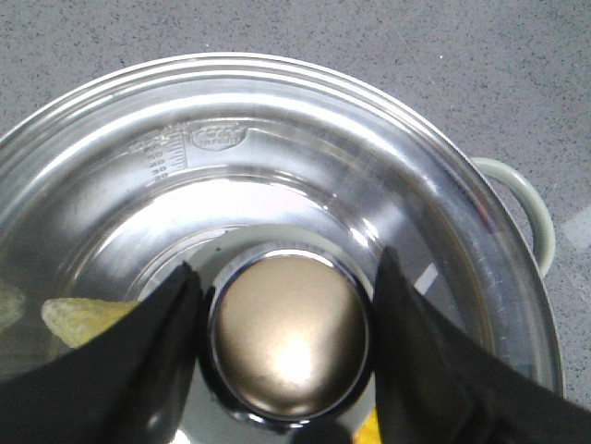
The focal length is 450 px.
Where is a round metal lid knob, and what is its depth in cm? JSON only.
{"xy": [288, 336], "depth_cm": 10.4}
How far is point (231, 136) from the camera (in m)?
0.220
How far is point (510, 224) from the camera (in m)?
0.199
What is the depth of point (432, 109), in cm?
38.2
